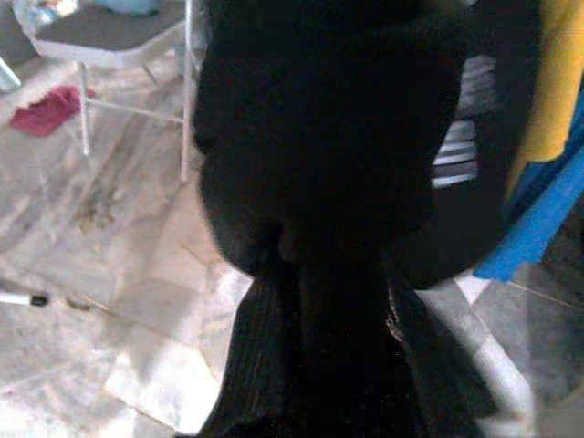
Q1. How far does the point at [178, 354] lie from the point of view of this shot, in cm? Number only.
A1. 84.6

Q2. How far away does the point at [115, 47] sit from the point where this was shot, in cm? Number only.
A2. 88.7

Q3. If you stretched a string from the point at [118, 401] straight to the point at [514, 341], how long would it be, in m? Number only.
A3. 0.877

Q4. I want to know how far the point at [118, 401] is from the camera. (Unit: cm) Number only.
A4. 79.7

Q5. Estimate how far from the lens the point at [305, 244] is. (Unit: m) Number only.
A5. 0.061

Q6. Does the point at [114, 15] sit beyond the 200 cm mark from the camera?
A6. no

